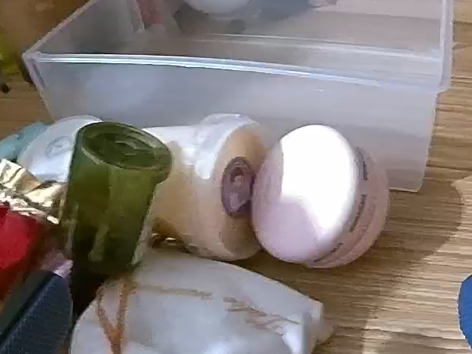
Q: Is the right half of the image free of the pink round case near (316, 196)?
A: no
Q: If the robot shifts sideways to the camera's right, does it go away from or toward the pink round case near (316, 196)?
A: toward
